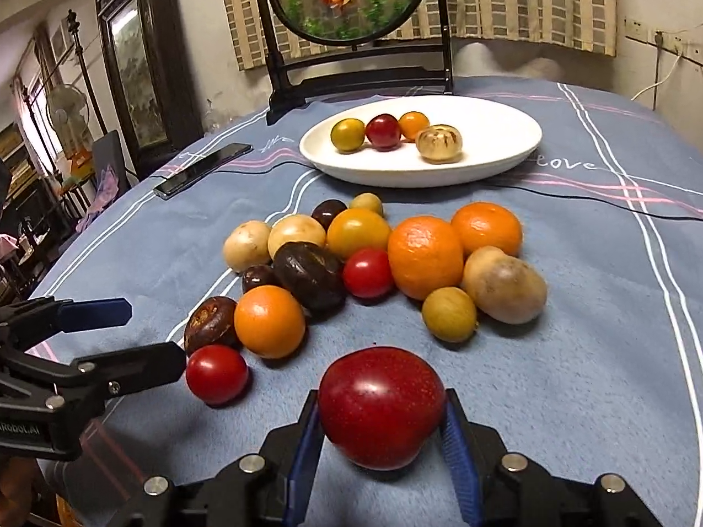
Q1. Calculate the distance from the small orange located at (x=424, y=247) to the phone located at (x=200, y=168).
A1. approximately 42.5 cm

Q2. What does the small orange located at (x=424, y=247) measure across?
A2. approximately 3.8 cm

